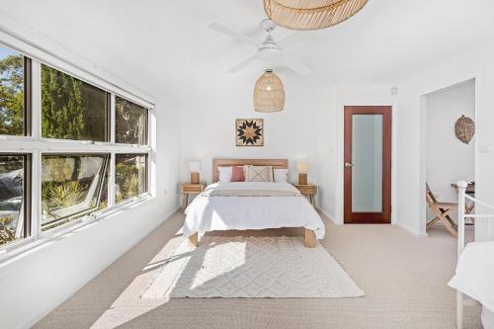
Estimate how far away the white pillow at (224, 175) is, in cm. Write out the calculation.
Edge pixels: (225, 166), (225, 182)
True span ≈ 31.0 cm
Span in pixels = 182 - 166 = 16 px
Focal length ≈ 270 px
Distance from the camera = focal length × true span / span in pixels = 270 × 31.0 / 16 = 523.1 cm
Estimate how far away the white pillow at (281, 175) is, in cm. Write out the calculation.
Edge pixels: (273, 175), (287, 175)
True span ≈ 28.7 cm
Span in pixels = 287 - 273 = 14 px
Distance from the camera = focal length × true span / span in pixels = 270 × 28.7 / 14 = 553.5 cm
